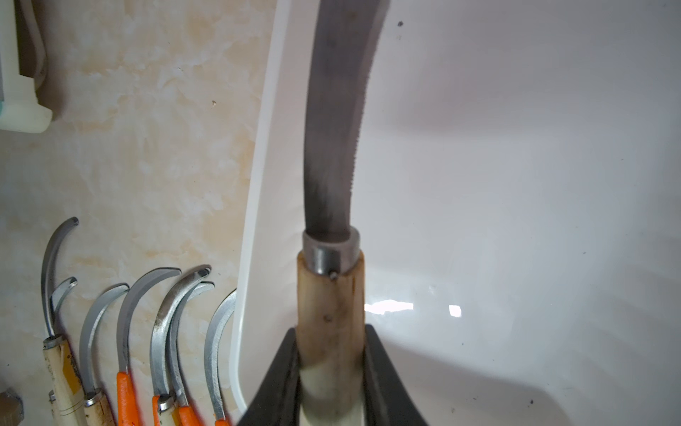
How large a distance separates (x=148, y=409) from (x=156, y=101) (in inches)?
13.56

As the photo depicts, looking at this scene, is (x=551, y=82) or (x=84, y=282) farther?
(x=84, y=282)

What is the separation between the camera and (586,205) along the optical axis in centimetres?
15.0

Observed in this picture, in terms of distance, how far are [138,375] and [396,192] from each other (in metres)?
0.367

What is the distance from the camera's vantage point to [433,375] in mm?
197

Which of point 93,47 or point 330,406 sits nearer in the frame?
point 330,406

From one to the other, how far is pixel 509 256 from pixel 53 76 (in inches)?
17.63

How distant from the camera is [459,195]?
0.168 metres

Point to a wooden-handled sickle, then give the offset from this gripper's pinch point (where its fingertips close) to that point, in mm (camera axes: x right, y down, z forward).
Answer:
(330, 295), offset (-1, -28, -29)

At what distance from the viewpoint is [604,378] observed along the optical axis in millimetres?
161

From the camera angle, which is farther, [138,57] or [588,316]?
[138,57]

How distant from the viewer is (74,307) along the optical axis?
299mm

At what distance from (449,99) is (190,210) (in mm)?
238

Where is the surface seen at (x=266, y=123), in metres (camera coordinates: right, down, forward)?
(-0.034, -0.039, 0.121)

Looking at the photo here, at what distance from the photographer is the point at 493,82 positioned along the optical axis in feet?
0.496

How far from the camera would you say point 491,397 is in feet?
0.616

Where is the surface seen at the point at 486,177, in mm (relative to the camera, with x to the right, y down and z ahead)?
(104, -18, 161)

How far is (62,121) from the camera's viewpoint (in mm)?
252
